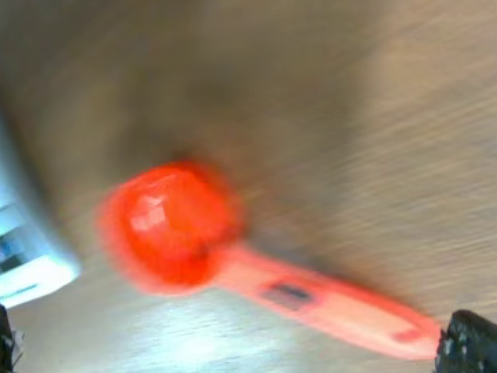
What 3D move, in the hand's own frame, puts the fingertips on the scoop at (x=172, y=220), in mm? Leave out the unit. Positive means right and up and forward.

-28, -40, 109

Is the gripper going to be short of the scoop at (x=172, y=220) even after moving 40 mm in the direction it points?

Yes

